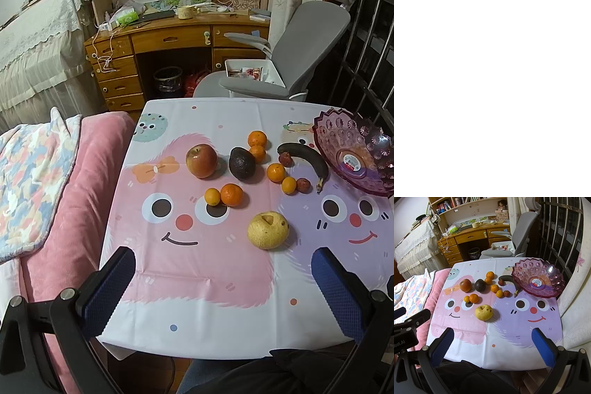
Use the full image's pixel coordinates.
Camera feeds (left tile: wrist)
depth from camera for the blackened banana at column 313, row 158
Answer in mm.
about 461 millimeters
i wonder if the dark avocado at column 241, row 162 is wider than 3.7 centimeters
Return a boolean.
true
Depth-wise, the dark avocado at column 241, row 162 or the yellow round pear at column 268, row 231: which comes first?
the yellow round pear
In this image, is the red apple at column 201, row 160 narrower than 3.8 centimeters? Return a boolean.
false
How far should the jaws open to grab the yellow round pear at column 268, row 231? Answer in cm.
about 7.1 centimeters
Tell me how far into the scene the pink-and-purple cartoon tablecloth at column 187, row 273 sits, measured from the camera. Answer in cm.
about 35.5 centimeters
